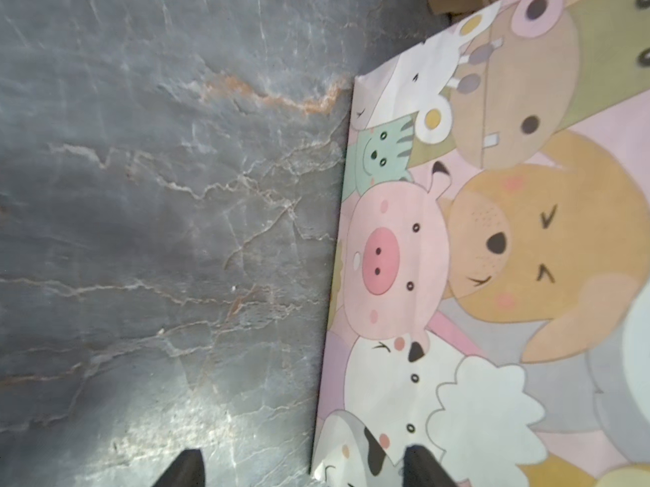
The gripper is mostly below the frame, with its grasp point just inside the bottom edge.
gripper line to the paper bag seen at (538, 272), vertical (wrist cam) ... 39mm up.
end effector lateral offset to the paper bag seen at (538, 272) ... 81mm right.
